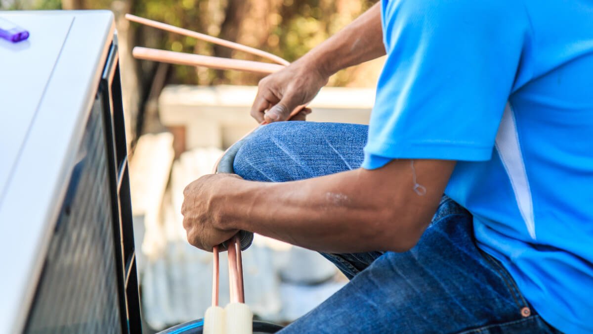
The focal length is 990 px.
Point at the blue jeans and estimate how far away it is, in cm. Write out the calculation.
Pixel: (390, 275)
Endpoints: (250, 138), (556, 330)
Apparent size = √((556 - 250)² + (330 - 138)²) = 361 px
Real size ≈ 50.1 cm
Distance = focal length · real size / apparent size = 990 · 50.1 / 361 = 137.4 cm
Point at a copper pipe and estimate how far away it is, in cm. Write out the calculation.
Pixel: (206, 38)
Endpoints: (125, 15), (288, 62)
Apparent size = √((288 - 125)² + (62 - 15)²) = 170 px
Real size ≈ 29.1 cm
Distance = focal length · real size / apparent size = 990 · 29.1 / 170 = 169.5 cm
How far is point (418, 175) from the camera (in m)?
1.24
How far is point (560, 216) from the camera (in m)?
1.29
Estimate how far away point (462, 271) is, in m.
1.36
